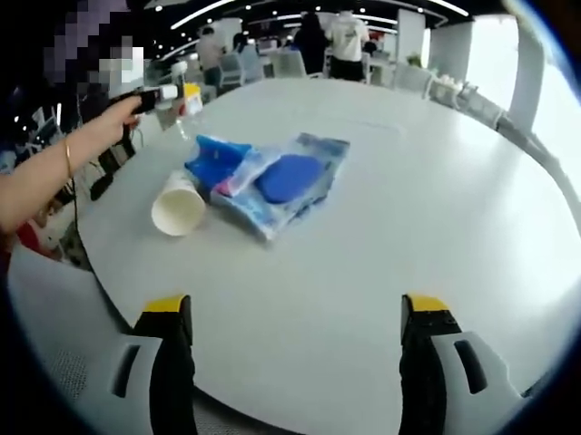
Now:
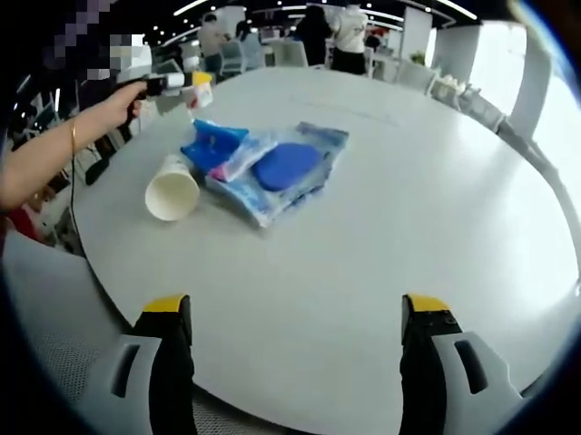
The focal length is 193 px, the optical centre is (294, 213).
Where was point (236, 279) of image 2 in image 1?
[244, 291]
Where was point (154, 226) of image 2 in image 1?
[161, 240]
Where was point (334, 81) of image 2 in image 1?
[333, 89]
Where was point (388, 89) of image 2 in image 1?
[386, 94]
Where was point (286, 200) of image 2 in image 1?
[290, 212]
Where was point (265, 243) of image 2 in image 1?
[270, 254]
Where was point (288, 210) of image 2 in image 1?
[292, 222]
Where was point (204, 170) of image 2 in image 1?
[209, 186]
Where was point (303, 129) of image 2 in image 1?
[304, 140]
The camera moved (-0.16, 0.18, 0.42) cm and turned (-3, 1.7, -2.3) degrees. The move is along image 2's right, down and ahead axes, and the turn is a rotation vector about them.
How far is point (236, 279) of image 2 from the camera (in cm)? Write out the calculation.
In image 1: (244, 291)
Lens distortion: too large to triangulate
Estimated depth ≈ 17.5 cm
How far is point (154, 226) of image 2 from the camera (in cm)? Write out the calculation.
In image 1: (161, 240)
Lens distortion: too large to triangulate
Estimated depth ≈ 21.3 cm
